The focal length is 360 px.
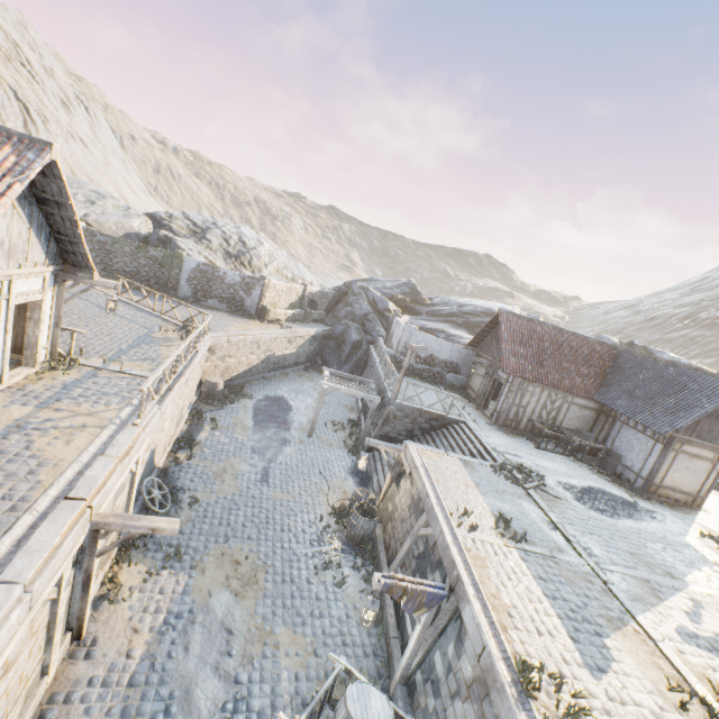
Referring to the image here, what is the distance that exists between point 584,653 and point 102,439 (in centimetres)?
1106

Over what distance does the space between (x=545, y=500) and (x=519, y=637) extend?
6.86m

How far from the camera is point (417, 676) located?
26.0ft

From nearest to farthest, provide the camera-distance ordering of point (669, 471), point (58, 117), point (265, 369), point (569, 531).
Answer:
point (569, 531), point (669, 471), point (265, 369), point (58, 117)

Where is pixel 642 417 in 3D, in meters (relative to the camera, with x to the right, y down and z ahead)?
(12.86, 2.63, 16.36)

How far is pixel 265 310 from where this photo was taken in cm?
2677

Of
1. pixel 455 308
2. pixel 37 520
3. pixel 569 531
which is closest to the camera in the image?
pixel 37 520

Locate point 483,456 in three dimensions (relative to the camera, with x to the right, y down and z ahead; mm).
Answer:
(5315, 4160, 15391)

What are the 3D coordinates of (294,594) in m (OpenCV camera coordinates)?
(-1.78, 6.48, 9.89)

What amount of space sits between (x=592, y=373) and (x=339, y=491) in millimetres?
15517

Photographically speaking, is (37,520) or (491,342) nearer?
(37,520)

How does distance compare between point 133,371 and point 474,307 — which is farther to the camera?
point 474,307

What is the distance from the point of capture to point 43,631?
604cm

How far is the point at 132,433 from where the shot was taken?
885 cm

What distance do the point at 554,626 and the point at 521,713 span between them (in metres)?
2.38

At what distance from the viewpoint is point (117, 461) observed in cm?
780

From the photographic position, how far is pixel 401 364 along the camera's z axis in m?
25.0

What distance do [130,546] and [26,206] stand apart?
877 cm

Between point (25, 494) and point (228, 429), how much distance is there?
35.3 ft

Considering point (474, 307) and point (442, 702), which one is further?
point (474, 307)

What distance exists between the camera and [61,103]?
6178 cm

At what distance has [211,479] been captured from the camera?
1341 centimetres

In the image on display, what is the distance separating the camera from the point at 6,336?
348 inches
